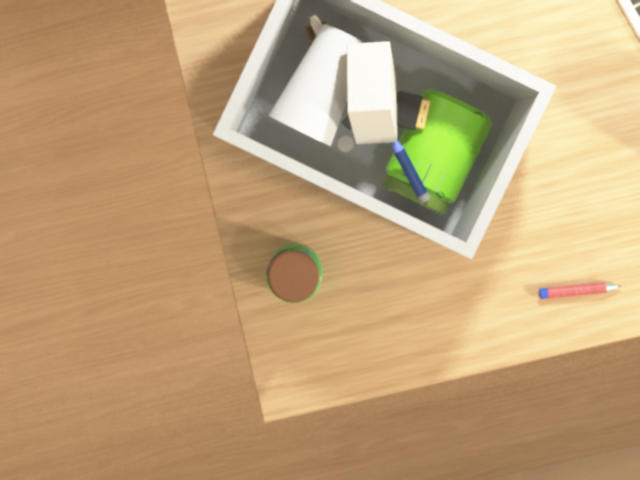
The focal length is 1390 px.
Input: Less than 90 cm between the lens and the plug at (411,110)? Answer yes or no.
Output: No
Input: Let me know the depth of the jar at (294,273). In cm, please. Number only.
Output: 151
Input: What is the distance between the camera and the cup at (318,87)? In cm, please. Number only.
Output: 147
Input: Of pixel (411,149) and pixel (220,475), which is a longer way from the camera?
Output: pixel (220,475)
Input: quick q: pixel (190,170) under 400 cm from the cam? Answer yes or no.
Output: Yes
